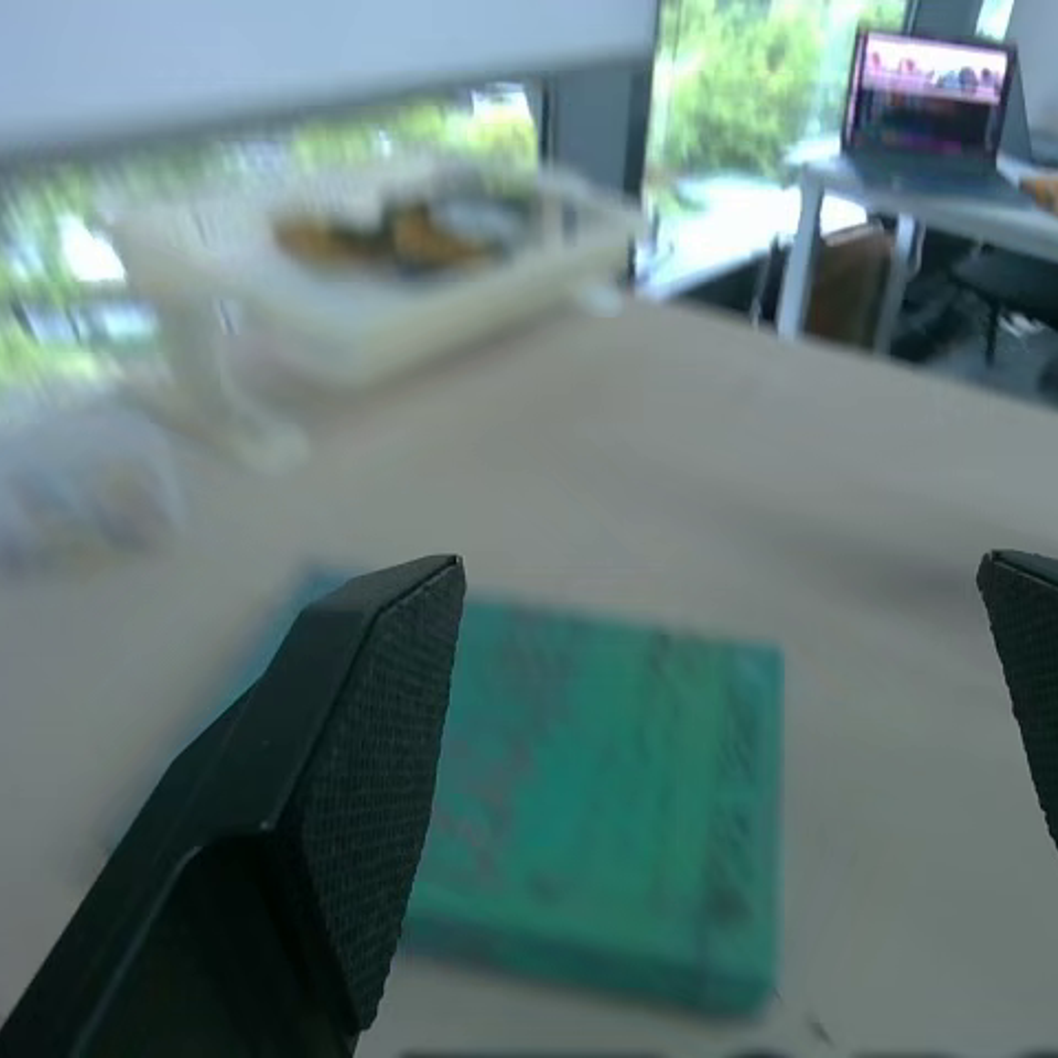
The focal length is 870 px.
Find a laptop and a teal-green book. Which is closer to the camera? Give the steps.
Laptop: pixel (935, 91), depth ≈ 128.8 cm
Teal-green book: pixel (580, 823), depth ≈ 29.7 cm
Compare the depths: 29.7 < 128.8
Closer to the camera: teal-green book
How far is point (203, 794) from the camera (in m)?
0.060
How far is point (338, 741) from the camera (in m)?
0.066
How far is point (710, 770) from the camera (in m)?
0.325
